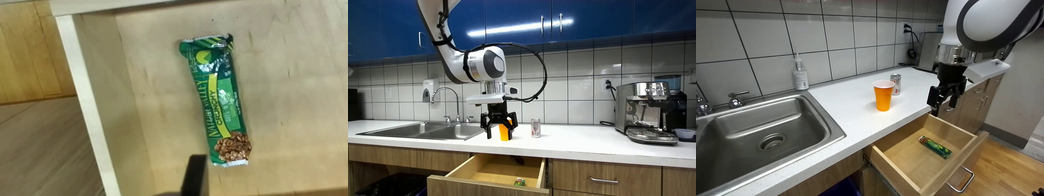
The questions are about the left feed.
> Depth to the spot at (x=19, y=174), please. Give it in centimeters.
61.9 centimeters
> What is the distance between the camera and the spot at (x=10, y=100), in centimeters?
125.0 centimeters
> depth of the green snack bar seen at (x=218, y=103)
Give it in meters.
0.352 meters
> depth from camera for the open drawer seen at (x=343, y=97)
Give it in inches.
14.0 inches
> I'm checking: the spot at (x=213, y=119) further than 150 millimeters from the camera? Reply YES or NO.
YES
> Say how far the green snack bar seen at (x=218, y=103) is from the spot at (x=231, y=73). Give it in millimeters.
31 millimeters
